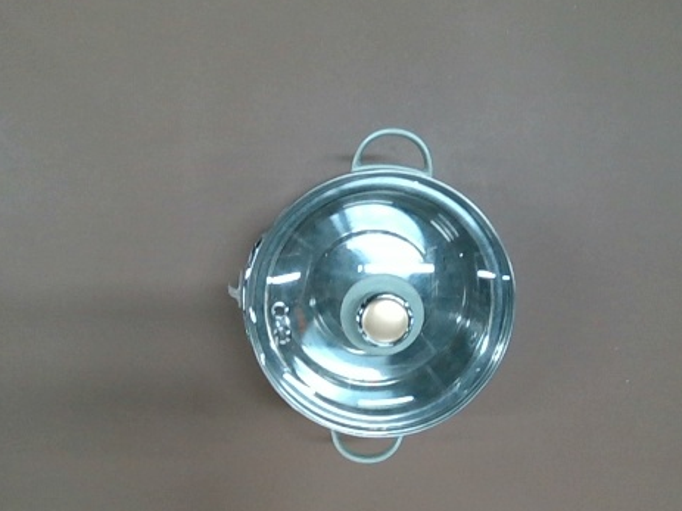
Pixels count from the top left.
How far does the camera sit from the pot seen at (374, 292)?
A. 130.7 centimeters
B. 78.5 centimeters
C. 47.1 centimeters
C
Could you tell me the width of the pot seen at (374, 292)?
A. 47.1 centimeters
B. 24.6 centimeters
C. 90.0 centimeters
B
